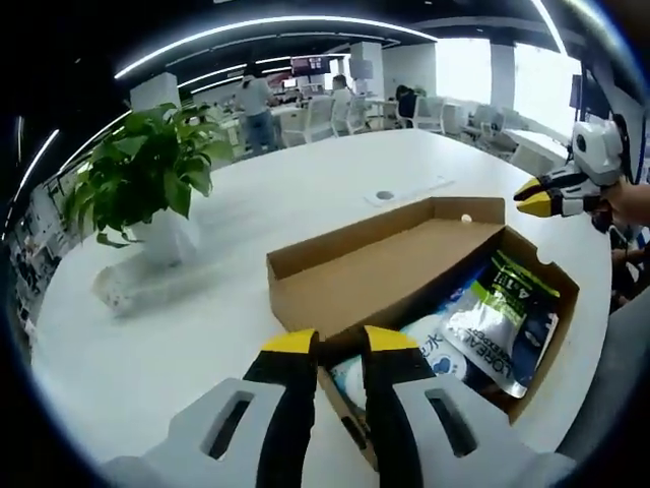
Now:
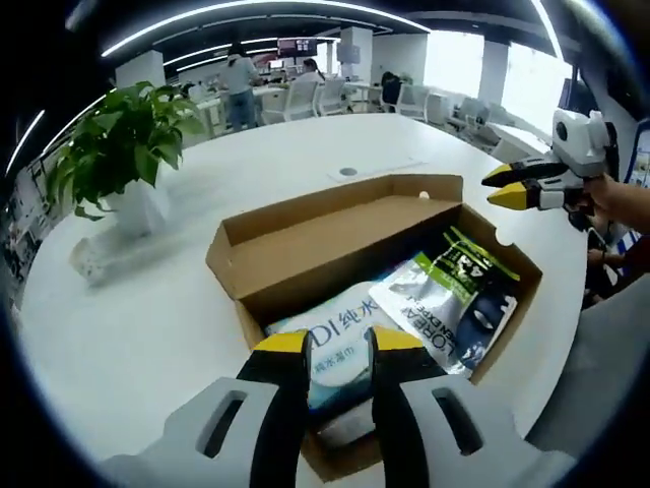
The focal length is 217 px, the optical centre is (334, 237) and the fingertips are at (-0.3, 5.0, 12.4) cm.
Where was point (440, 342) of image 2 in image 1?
[499, 365]
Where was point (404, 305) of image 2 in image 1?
[467, 335]
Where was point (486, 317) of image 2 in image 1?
[535, 336]
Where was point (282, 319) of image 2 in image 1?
[348, 360]
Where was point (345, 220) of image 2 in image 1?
[392, 248]
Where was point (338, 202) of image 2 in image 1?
[383, 230]
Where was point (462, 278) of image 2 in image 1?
[512, 301]
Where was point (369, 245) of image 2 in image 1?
[430, 279]
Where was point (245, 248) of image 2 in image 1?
[293, 282]
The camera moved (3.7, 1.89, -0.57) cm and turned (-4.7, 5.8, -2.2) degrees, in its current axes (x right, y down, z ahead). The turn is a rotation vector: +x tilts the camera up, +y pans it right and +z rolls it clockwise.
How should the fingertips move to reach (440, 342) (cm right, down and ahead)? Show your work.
Match in image 1: (499, 365)
Lens distortion: too large to triangulate
Depth: about 14.6 cm
Right of the camera: about 8.6 cm
Down from the camera: about 8.5 cm
From the fingertips = (right, down, depth) - fingertips = (8.6, 8.5, 14.6) - (-0.3, 5.0, 12.4) = (8.9, 3.5, 2.2) cm
If I closed now, would that point be between the fingertips? no
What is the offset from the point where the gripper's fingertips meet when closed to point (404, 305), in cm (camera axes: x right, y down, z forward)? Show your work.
Match in image 1: (467, 335)
Lens distortion: too large to triangulate
Depth: about 17.3 cm
Right of the camera: about 6.1 cm
Down from the camera: about 5.9 cm
From the fingertips = (right, down, depth) - fingertips = (6.1, 5.9, 17.3) - (-0.3, 5.0, 12.4) = (6.4, 0.9, 4.9) cm
If I closed now, would that point be between the fingertips? no
